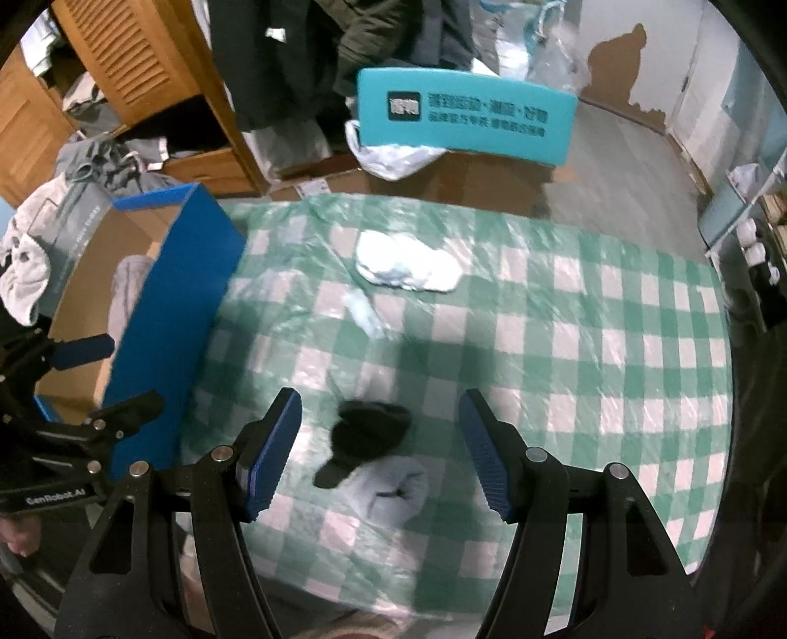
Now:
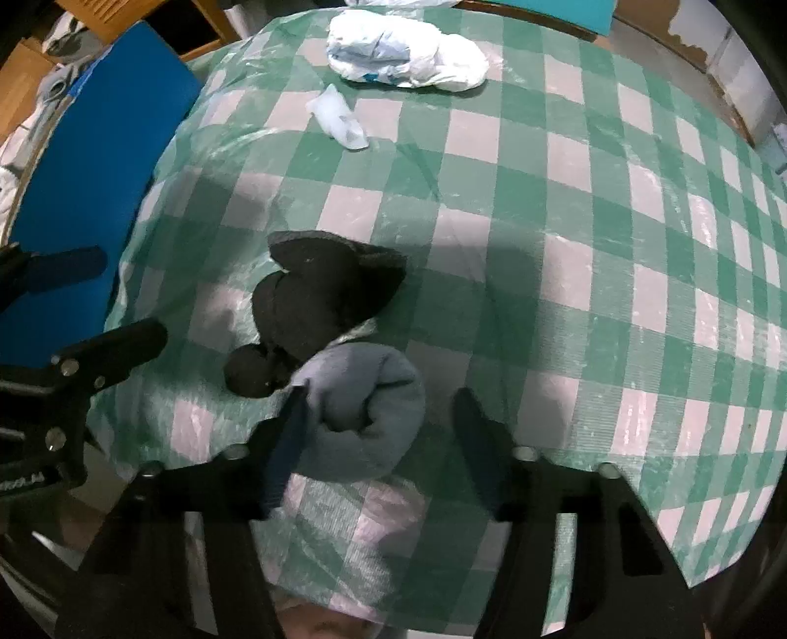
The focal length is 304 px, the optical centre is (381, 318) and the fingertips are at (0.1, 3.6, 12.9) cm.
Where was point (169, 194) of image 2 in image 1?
[247, 353]
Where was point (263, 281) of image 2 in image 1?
[335, 427]
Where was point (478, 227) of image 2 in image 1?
[450, 388]
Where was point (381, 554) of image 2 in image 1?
[404, 571]
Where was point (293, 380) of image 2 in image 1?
[351, 477]
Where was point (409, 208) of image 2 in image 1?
[410, 379]
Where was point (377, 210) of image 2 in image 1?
[391, 380]
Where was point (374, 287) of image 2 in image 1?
[396, 430]
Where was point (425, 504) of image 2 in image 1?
[427, 539]
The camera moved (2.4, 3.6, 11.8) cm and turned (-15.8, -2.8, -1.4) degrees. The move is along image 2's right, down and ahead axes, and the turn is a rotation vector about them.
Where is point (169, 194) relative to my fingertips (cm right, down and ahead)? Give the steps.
Match in image 1: (247, 353)
Lens distortion: too large to triangulate
Depth by eye ≈ 15.4 cm
Right of the camera ≈ -14.1 cm
Down from the camera ≈ -8.2 cm
From the fingertips = (right, down, depth) - fingertips = (-14.1, -8.2, 15.4) - (0.1, 3.6, 12.9) = (-14.2, -11.8, 2.5) cm
Would the fingertips close on that exact spot? no
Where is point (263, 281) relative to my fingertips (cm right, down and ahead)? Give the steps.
Match in image 1: (335, 427)
Lens distortion: small
With the camera's turn undone = (335, 427) rotated by (15.8, 2.8, 1.4) degrees = (351, 338)
Parallax in x = 351 - 263 = 88 px
Pixels from centre = 351 - 381 = -30 px
Depth = (focal length * move right - pixels from centre * move ahead) / parallax = (304 * 2.4 - (-30) * 11.8) / 88 = (729.6 - (-354)) / 88 = 1083.6 / 88 = 12.3 cm
Right of the camera ≈ -5.0 cm
Down from the camera ≈ -1.5 cm
From the fingertips = (right, down, depth) - fingertips = (-5.0, -1.5, 12.3) - (0.1, 3.6, 12.9) = (-5.1, -5.1, -0.6) cm
Would the fingertips close on that exact spot? no
